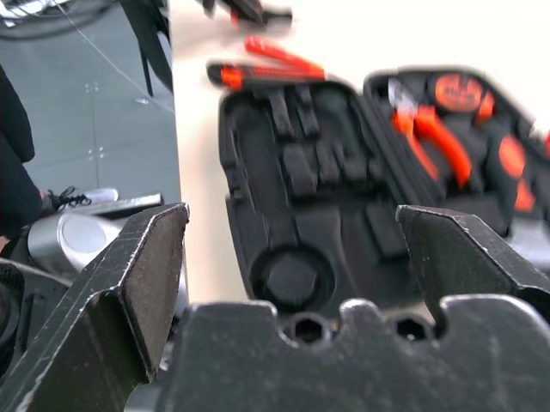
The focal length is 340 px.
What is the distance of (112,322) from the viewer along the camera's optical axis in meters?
0.059

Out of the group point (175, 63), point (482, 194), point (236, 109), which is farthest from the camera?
point (175, 63)

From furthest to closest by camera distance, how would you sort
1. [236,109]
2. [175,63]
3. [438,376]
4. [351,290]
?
[175,63] → [236,109] → [351,290] → [438,376]

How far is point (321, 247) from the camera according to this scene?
24.8 cm

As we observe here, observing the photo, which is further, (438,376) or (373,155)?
(373,155)

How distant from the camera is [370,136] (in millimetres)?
316

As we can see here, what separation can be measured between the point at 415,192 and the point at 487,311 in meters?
0.238

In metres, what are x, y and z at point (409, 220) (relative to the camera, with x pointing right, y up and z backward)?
(0.039, -0.005, -0.097)

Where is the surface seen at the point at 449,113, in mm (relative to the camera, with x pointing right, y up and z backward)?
(174, 88, -335)

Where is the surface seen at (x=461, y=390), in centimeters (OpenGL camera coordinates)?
(2.2, -2.2, -4.0)

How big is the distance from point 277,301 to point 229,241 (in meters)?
0.070

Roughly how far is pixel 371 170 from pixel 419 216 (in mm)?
209

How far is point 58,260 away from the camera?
39.6 centimetres

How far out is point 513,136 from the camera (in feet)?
1.029

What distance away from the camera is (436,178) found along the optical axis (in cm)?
28.6

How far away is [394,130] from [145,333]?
0.303 meters

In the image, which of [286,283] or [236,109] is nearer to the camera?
[286,283]

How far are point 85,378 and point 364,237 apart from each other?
0.231m

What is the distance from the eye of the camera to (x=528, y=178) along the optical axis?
0.929 ft

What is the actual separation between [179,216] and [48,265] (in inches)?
15.30

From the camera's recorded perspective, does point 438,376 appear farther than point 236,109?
No

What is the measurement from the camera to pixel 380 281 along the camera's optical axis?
0.242 metres

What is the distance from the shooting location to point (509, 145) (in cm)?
30.1
